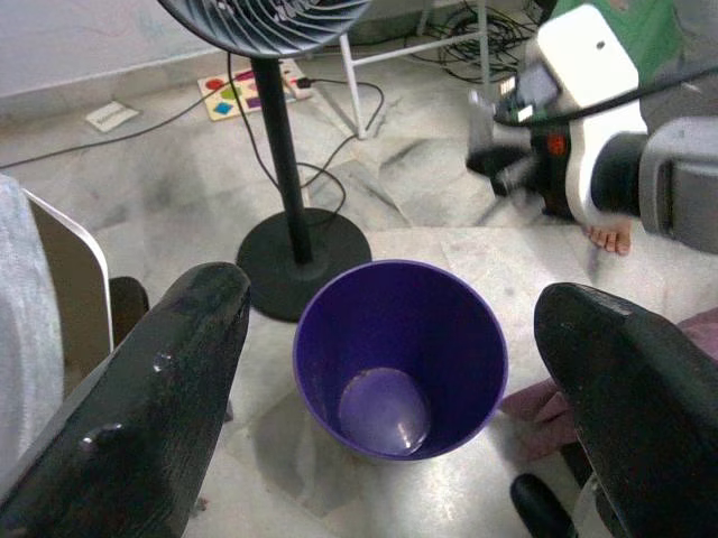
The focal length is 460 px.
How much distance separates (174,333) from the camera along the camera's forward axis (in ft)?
0.22

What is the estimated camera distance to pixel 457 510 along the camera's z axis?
0.74 metres

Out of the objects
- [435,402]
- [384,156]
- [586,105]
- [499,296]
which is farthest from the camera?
[384,156]

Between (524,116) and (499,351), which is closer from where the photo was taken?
(524,116)

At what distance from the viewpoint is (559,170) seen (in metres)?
0.26

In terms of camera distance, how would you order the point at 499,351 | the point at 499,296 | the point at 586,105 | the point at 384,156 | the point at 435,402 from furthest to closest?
the point at 384,156 > the point at 499,296 > the point at 435,402 > the point at 499,351 > the point at 586,105

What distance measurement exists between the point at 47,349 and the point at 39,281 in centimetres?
3.5

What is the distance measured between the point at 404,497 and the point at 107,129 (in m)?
1.12

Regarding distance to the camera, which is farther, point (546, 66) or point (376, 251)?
point (376, 251)

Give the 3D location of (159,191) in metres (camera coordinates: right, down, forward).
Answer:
(-0.477, -0.183, 1.071)

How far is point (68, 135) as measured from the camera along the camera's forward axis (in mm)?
1166

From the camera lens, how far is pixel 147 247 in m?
0.98

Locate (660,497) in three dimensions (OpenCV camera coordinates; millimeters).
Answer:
(42, 32, 64)

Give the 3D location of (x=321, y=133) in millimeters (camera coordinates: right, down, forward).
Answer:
(-108, -353, 1195)

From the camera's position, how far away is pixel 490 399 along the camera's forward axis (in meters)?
0.57

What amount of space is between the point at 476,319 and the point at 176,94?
108.9cm

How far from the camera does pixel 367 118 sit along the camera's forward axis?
1234 mm

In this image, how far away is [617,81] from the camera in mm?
225

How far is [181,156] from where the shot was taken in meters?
1.14

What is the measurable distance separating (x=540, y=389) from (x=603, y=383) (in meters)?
0.69

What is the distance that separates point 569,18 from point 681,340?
0.21m

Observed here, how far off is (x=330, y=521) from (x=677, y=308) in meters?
0.82

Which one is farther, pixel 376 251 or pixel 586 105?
pixel 376 251
